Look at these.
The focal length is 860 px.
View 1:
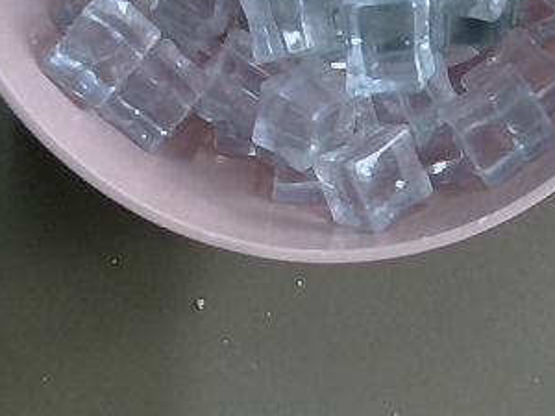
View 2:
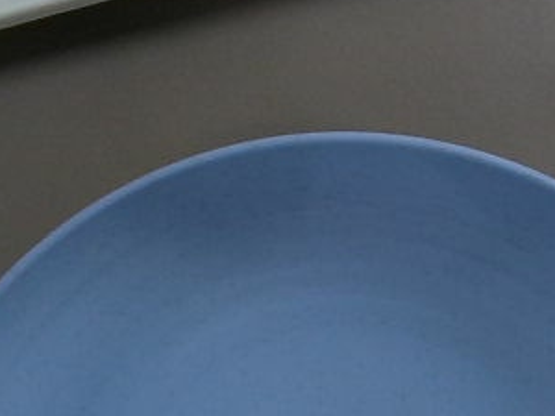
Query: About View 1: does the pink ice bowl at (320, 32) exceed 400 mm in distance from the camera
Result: no
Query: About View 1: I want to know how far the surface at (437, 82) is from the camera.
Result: The camera is 242 mm from the surface at (437, 82).
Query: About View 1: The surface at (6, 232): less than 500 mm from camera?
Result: yes
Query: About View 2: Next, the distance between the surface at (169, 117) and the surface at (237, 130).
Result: Roughly 20 mm.
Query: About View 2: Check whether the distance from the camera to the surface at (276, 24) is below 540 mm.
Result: yes
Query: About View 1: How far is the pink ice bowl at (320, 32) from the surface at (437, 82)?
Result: That's roughly 38 mm.
